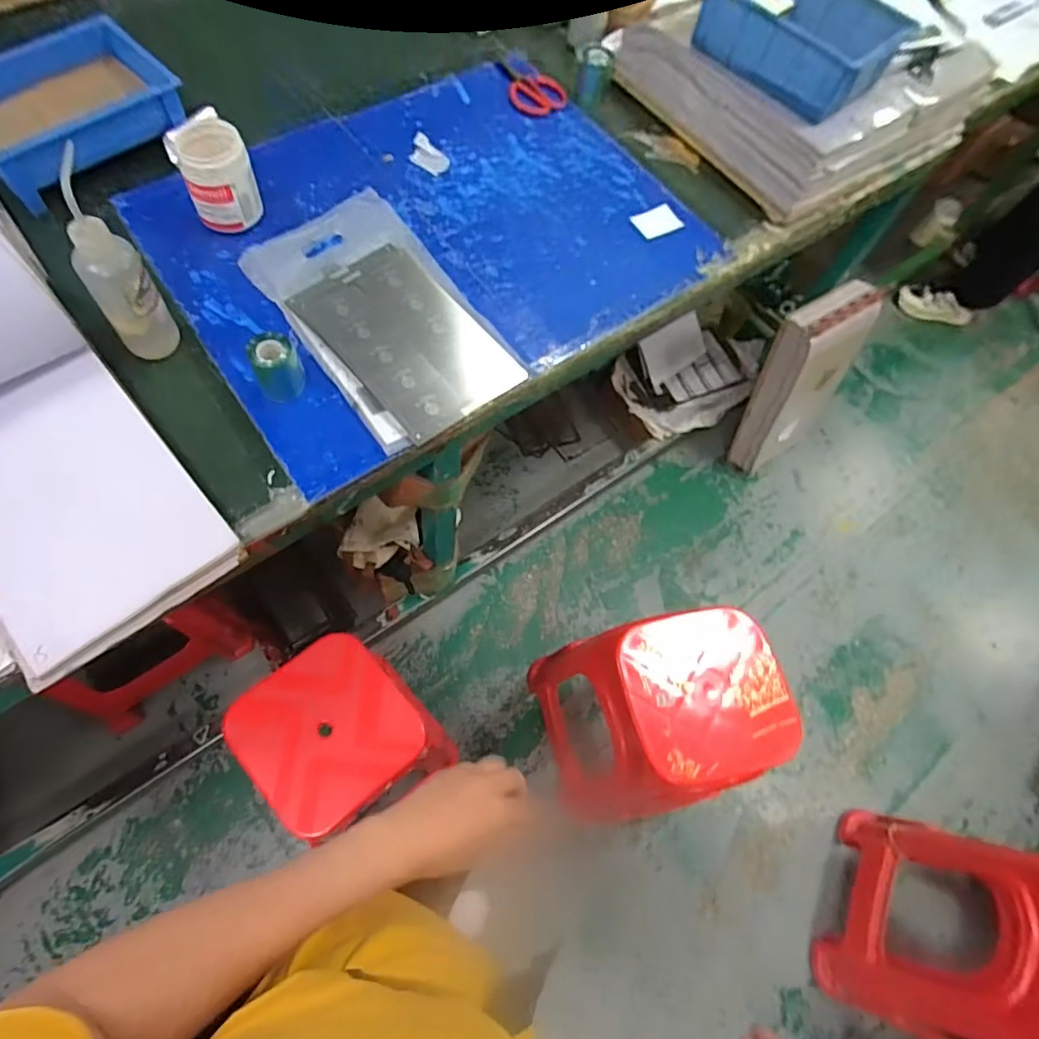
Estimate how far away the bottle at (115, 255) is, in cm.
69.4
